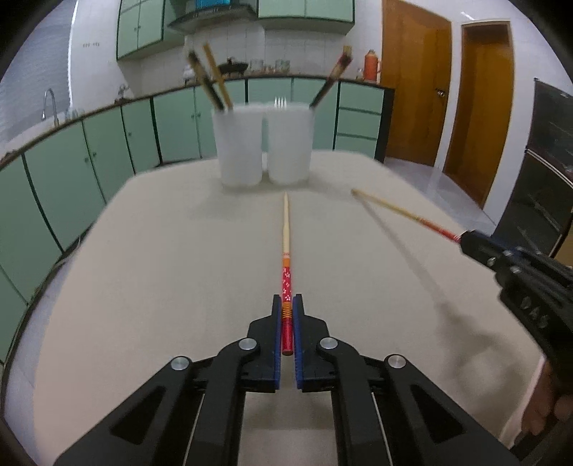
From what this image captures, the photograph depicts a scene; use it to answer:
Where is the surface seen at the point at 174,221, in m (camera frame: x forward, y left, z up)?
(0.258, 0.144, 0.029)

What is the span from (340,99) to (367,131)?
35.1 cm

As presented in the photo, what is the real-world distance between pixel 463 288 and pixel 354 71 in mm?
2300

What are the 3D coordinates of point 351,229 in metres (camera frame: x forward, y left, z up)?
(0.251, -0.077, 0.017)

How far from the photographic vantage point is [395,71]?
149.5 centimetres

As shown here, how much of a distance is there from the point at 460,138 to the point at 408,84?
83.8cm

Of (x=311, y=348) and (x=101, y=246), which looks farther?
(x=101, y=246)

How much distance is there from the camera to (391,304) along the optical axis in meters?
0.171

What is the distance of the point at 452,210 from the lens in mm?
1333

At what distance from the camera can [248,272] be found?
0.648 feet

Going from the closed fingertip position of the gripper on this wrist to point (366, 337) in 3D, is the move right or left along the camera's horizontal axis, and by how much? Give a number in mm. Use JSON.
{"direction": "right", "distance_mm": 61}

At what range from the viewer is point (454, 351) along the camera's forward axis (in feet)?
0.420

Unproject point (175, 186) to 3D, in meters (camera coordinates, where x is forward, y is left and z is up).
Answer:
(0.335, 0.190, 0.097)

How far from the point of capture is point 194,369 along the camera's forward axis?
0.213 ft

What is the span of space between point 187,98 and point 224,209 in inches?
72.62

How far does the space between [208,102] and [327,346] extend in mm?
1979

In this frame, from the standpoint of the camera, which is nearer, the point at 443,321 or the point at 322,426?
the point at 322,426

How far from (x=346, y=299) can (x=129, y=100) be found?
79.92 inches

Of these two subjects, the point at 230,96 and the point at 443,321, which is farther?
the point at 230,96

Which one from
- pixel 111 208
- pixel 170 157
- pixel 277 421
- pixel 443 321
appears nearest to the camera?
pixel 277 421

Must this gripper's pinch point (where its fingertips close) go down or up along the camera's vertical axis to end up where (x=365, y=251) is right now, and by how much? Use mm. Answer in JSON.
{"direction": "up", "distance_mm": 27}

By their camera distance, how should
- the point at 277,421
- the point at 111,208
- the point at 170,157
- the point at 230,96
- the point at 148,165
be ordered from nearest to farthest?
the point at 277,421 < the point at 111,208 < the point at 230,96 < the point at 148,165 < the point at 170,157

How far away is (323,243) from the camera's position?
231mm

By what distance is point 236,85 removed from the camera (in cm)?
139.0

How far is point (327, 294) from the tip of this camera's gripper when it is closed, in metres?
0.062

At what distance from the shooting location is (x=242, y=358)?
0.070 metres

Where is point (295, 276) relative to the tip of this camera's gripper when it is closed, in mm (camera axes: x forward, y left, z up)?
(65, -9, 5)
